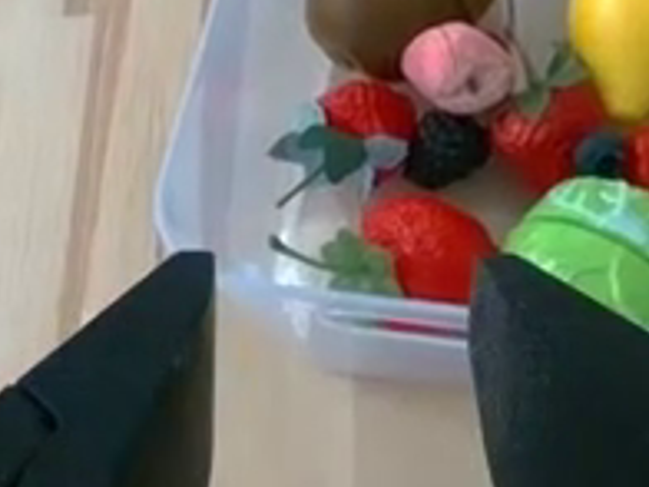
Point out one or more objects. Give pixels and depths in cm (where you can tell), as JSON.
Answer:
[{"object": "clear tupperware", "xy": [504, 14]}, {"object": "green ball", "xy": [607, 246], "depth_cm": 25.1}, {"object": "yellow lemon", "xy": [644, 14], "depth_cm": 28.9}]

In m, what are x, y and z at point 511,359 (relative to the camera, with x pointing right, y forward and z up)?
(0.016, 0.095, -0.010)

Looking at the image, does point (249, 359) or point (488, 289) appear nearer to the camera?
point (488, 289)

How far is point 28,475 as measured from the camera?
6.4 centimetres

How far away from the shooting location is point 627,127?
315 millimetres

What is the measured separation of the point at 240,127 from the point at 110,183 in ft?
0.154

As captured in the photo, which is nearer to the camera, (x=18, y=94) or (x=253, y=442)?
(x=253, y=442)

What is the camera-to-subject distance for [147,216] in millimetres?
348

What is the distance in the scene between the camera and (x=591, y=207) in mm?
259

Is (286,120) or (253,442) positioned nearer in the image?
(253,442)

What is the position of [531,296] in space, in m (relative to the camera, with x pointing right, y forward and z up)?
(0.018, 0.096, -0.004)

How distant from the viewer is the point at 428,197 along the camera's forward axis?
303mm

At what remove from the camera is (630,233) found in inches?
9.93

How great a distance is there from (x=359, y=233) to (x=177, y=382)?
0.740 ft

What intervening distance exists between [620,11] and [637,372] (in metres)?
0.228

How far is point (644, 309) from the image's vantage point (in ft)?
0.817

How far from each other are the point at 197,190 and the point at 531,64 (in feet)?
0.372

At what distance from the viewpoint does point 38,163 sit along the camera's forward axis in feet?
1.190
